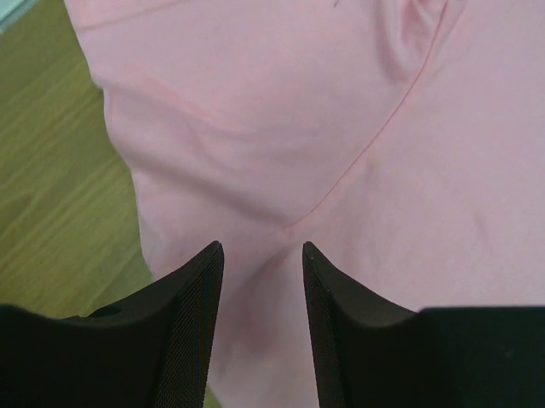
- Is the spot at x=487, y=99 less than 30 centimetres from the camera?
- yes
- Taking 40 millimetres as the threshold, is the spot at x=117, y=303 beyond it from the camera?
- yes
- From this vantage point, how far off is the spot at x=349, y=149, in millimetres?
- That's 175 millimetres.
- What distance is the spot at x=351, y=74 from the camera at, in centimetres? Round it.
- Looks like 17 centimetres.
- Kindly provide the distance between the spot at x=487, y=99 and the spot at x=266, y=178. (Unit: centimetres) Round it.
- Looks like 12 centimetres.
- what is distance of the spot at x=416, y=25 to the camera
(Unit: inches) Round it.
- I'd say 7 inches.
